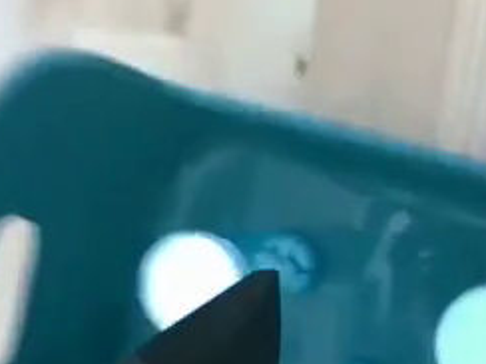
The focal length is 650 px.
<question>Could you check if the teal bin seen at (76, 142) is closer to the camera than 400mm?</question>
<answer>Yes.</answer>
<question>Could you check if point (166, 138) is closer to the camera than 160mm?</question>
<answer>No.</answer>
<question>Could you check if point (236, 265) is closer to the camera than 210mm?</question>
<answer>Yes.</answer>
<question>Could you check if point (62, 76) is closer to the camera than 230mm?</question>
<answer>Yes.</answer>
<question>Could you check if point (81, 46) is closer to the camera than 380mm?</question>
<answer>Yes.</answer>
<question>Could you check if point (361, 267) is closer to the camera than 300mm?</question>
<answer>Yes.</answer>
